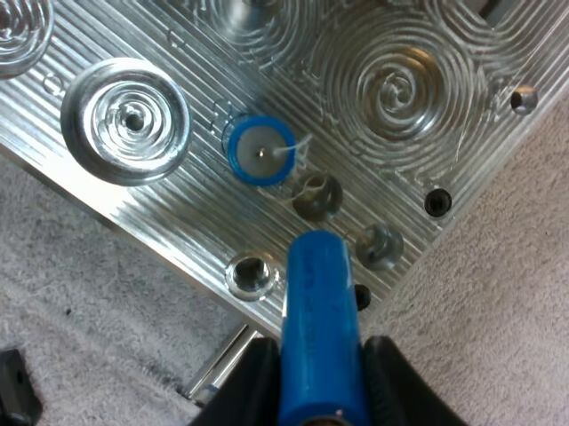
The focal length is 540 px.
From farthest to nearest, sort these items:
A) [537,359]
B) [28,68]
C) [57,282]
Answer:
[537,359]
[57,282]
[28,68]

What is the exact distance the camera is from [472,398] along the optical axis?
29.6 cm

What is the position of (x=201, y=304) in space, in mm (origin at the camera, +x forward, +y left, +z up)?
(259, 43, -40)

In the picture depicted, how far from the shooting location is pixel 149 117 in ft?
0.610

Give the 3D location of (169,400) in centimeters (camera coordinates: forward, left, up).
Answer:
(26.8, 6.0, -8.8)

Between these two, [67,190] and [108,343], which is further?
[108,343]

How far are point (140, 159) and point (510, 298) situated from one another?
20.0cm

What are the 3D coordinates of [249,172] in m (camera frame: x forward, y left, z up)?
(0.143, 0.011, 0.013)

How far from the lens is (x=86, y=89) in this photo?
6.98 inches

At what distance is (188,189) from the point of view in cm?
18.9

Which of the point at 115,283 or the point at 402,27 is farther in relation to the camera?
the point at 115,283

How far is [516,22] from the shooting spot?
7.60 inches

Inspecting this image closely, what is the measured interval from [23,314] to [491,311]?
0.226 m

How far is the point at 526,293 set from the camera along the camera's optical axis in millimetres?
284

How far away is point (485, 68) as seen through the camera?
0.195 metres

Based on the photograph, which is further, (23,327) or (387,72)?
(23,327)

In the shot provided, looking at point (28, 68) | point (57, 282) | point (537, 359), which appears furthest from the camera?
point (537, 359)

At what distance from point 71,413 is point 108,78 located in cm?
16.3

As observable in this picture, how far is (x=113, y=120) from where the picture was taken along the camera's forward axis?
7.26 inches

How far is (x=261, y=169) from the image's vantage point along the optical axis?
0.143 metres

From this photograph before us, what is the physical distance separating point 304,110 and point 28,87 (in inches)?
3.48

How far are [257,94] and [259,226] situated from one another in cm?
4.6

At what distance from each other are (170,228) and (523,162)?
177mm
